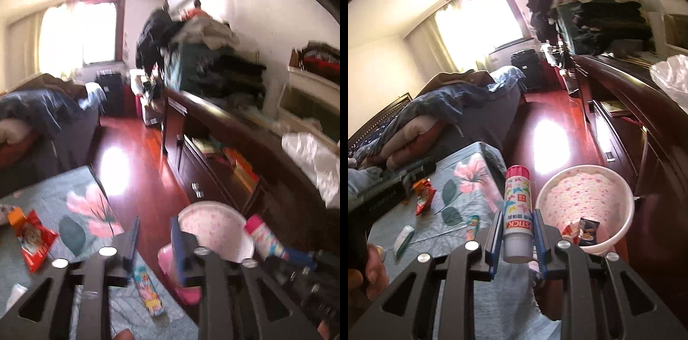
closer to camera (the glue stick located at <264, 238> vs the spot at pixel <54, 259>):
The glue stick located at <264, 238>
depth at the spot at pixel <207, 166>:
74 cm
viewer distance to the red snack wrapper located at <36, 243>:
19 cm
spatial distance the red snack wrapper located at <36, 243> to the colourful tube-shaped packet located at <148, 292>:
21 cm
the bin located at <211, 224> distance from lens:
48 cm
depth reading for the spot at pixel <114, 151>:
150 cm
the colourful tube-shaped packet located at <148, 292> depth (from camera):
18 cm
